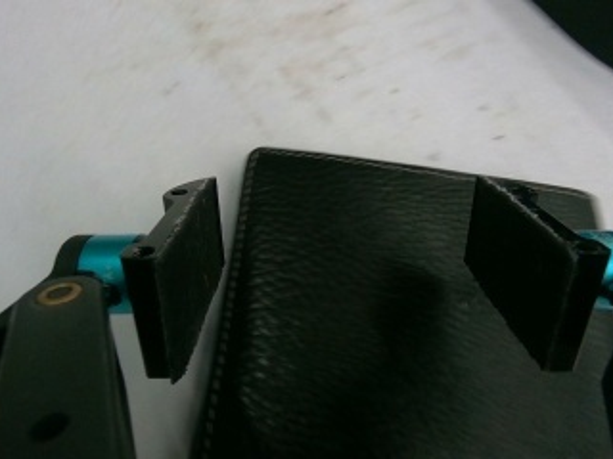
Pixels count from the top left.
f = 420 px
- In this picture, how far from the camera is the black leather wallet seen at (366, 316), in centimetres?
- 11.7 centimetres
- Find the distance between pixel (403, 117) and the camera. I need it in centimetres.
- 15.7 centimetres
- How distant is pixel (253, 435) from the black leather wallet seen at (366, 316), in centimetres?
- 4.2 centimetres
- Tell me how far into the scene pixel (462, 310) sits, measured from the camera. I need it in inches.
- 4.8 inches
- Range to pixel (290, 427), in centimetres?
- 10.1 centimetres
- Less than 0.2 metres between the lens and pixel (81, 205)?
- yes
